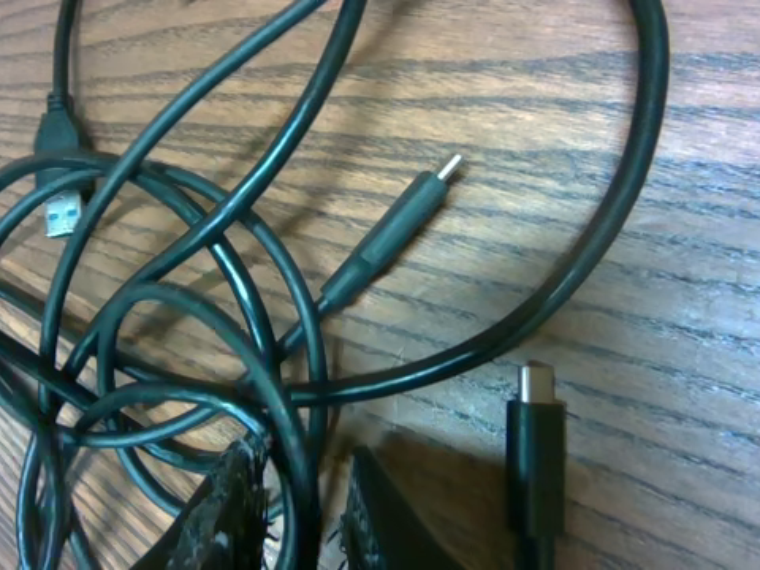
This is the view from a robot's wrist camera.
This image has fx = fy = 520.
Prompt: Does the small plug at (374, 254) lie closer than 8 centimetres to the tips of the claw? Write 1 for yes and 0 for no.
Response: 1

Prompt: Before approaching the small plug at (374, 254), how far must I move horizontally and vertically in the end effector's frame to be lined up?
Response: right: 1.3 centimetres / up: 3.1 centimetres

